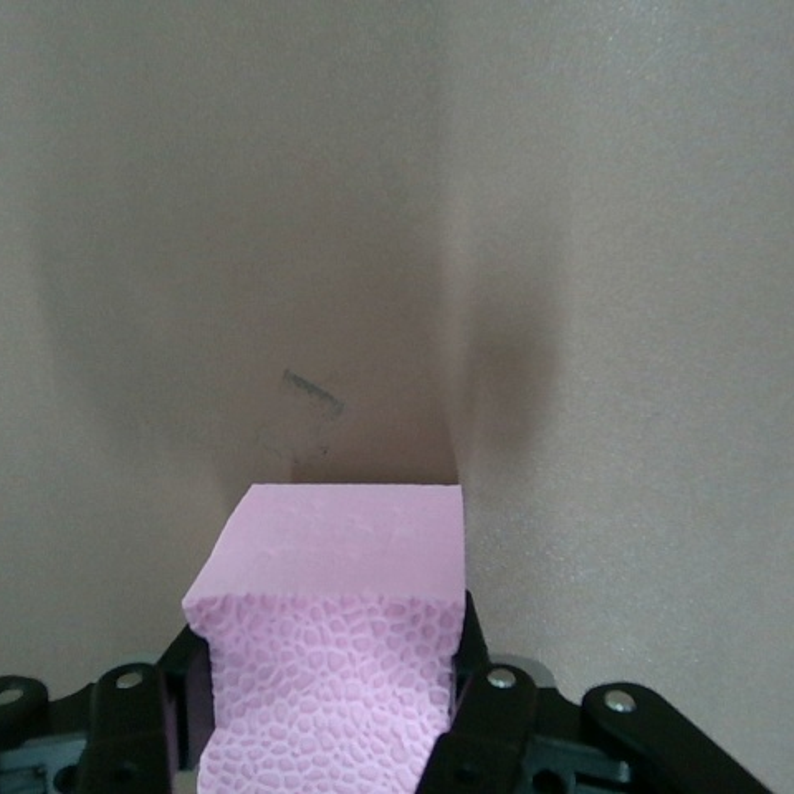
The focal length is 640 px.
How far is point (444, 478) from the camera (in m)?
0.185
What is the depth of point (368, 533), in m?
0.149
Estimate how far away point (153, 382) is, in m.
0.191
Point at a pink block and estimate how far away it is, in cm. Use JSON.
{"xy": [328, 596], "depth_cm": 12.5}
